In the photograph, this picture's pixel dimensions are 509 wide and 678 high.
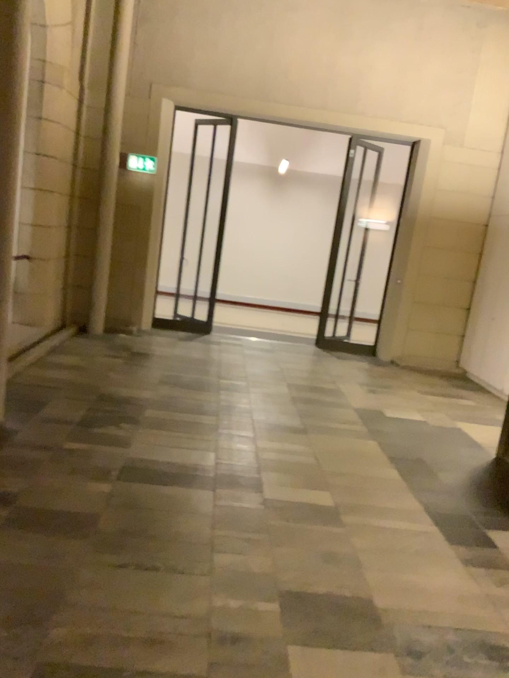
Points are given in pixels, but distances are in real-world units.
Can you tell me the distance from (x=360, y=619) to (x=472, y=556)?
1005mm

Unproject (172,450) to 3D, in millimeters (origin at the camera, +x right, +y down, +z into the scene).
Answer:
(-565, 826, 3955)

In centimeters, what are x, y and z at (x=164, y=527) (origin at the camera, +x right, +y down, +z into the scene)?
(-46, 102, 296)

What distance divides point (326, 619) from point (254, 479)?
1307 mm

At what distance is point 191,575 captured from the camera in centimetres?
260

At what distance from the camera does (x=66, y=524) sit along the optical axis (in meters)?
2.85

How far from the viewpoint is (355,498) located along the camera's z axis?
3.65 meters

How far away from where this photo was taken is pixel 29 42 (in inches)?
147

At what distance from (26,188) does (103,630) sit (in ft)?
9.81

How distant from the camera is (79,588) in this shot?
2.40 metres

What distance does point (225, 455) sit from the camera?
400 cm

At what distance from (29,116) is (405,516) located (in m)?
3.64

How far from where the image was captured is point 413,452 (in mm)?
4602

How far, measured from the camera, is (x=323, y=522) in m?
3.28

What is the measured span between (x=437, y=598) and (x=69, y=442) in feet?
8.08

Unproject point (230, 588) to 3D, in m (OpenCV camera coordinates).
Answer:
(-0.10, 1.15, 2.55)

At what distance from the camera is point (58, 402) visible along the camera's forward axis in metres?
4.53
